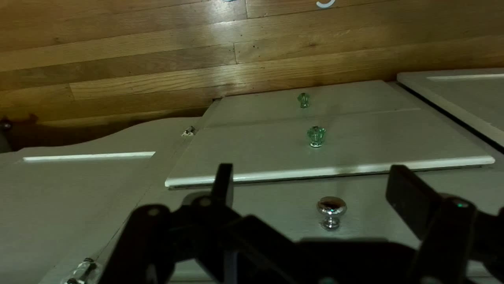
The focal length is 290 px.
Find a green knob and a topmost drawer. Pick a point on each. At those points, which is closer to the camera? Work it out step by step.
Green knob: at (315, 131), depth ≈ 45.8 cm
Topmost drawer: at (363, 97), depth ≈ 67.3 cm
Compare the depths: 45.8 < 67.3
Closer: green knob
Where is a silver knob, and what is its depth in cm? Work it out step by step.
Location: (331, 205)
Edge pixels: (330, 196), (335, 229)
Span in the image = √((335 - 330)² + (229 - 196)²) = 33 px
True span ≈ 3.4 cm
Distance = focal length · true span / span in the image = 290 · 3.4 / 33 = 29.9 cm
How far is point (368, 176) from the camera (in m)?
0.388
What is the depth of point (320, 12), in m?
0.765
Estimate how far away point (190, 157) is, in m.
0.497
